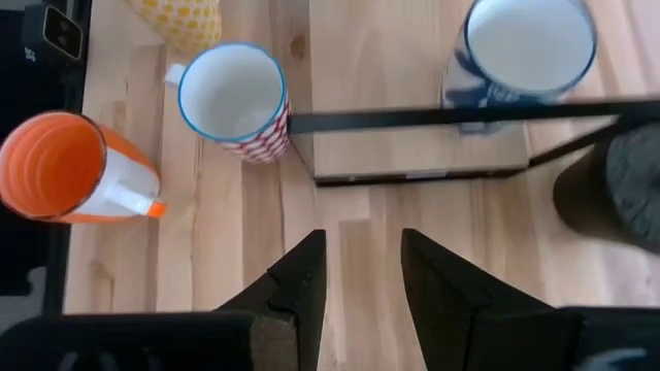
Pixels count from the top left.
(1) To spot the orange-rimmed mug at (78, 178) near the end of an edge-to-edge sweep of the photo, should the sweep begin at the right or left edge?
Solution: right
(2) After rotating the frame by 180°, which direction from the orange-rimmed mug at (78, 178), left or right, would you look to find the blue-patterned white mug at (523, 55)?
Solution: left
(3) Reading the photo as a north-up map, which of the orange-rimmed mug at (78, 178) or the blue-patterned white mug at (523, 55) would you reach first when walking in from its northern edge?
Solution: the blue-patterned white mug
